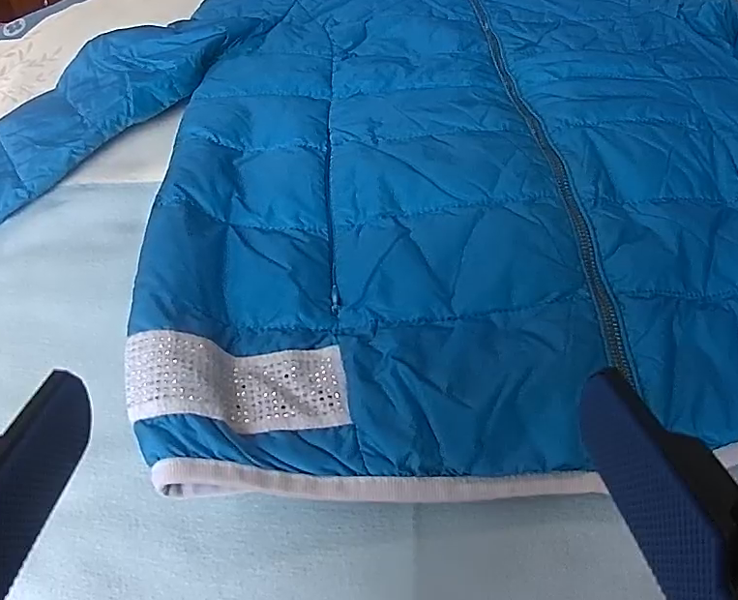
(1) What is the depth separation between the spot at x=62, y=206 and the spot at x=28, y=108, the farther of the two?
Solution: Around 8.5 cm, I think.
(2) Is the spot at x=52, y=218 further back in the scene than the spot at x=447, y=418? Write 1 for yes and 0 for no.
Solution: 1
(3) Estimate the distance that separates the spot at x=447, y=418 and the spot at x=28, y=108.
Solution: Around 44.4 cm.
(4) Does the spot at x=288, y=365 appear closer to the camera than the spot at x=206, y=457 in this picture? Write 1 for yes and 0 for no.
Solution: 0
